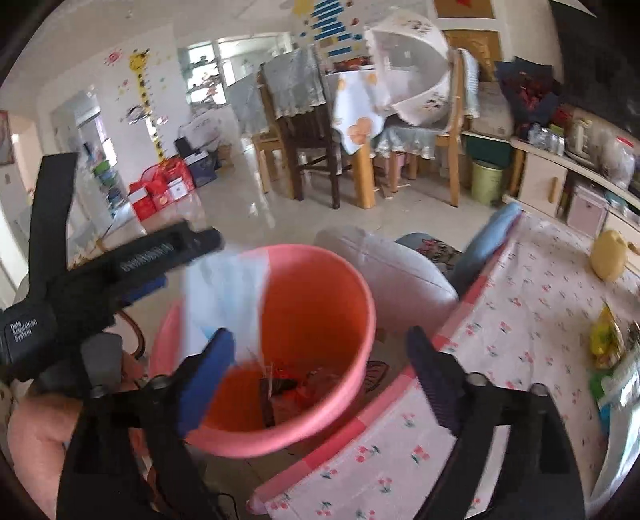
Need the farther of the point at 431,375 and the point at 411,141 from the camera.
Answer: point at 411,141
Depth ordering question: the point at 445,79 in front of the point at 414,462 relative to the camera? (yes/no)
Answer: no
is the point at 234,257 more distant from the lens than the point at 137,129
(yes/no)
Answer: no
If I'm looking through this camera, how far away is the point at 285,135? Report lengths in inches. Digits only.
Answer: 52.5
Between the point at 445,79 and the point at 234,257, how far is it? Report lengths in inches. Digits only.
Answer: 48.3
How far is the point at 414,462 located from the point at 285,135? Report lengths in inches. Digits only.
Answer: 60.9
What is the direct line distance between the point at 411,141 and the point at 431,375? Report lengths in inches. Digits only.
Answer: 54.1
